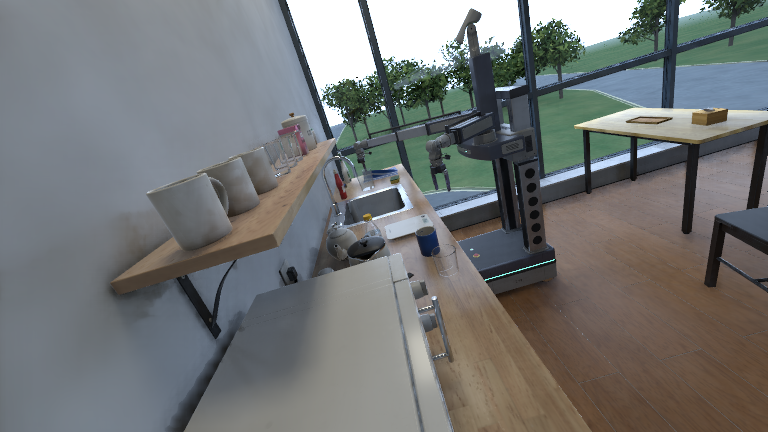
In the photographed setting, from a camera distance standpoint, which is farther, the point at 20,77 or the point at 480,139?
the point at 480,139

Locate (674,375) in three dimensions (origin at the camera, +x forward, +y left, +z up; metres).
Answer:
(1.386, -1.328, -0.729)

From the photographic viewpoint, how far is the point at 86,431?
345 millimetres

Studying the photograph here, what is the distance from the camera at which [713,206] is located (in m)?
2.396

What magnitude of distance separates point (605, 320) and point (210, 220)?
209.5cm

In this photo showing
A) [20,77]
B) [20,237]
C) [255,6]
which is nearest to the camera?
[20,237]

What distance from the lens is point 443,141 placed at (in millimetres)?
1582

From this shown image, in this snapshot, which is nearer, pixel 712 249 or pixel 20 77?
pixel 20 77

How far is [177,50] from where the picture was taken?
2.549ft

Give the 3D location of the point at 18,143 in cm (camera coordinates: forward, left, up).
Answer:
(36.4, 43.9, 8.7)

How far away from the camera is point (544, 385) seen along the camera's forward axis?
1.981ft

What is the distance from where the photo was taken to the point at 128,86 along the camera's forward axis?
0.570m

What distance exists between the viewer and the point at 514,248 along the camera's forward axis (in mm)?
2192

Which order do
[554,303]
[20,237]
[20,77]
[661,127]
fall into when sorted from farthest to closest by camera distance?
[661,127]
[554,303]
[20,77]
[20,237]

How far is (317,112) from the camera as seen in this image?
2.912m

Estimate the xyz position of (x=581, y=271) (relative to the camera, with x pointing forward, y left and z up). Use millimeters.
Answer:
(2158, -1406, -395)

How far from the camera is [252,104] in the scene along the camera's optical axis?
1207 millimetres

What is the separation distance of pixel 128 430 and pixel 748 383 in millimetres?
2111

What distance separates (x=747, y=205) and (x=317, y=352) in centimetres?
321.7

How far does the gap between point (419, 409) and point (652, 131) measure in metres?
2.830

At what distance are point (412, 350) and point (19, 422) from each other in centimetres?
41.9

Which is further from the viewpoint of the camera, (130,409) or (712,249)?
(712,249)

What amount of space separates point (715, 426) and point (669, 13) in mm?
3541
